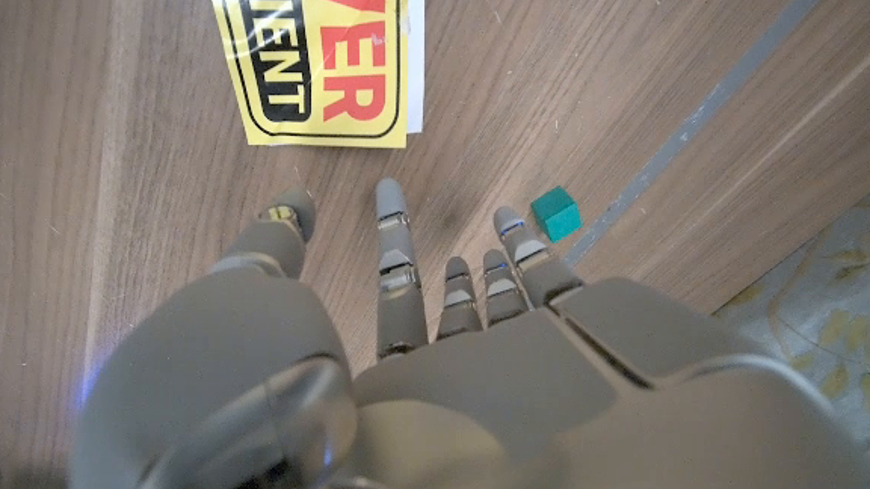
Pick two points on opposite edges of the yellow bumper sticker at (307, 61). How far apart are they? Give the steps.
True size ≈ 9.6 cm
Endpoints: (227, 61), (407, 61)
Apparent size = 407 − 227 = 180 px
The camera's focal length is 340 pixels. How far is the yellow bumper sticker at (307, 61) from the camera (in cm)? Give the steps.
Distance = focal length × true size ÷ apparent size = 340 × 9.6 ÷ 180 = 18.1 cm
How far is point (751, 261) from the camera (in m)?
0.38
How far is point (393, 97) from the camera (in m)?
0.18
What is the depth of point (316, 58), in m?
0.19
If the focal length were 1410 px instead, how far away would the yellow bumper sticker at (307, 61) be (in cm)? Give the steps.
Distance = focal length × true size ÷ apparent size = 1410 × 9.6 ÷ 180 = 75.2 cm
